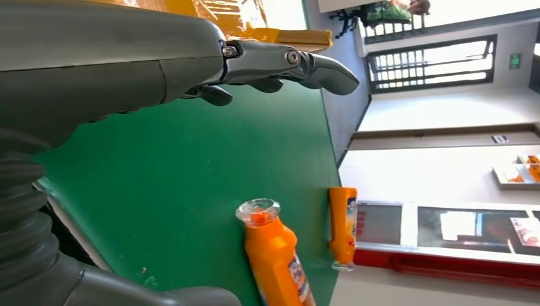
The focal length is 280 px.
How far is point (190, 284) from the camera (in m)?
0.33
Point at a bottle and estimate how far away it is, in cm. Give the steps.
Pixel: (342, 194)
Edge pixels: (342, 187), (342, 269)
Apparent size = 269 - 187 = 82 px
Real size ~ 20.4 cm
Depth = focal length * real size / apparent size = 280 * 20.4 / 82 = 69.7 cm
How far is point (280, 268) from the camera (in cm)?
38.7
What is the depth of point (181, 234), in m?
0.32
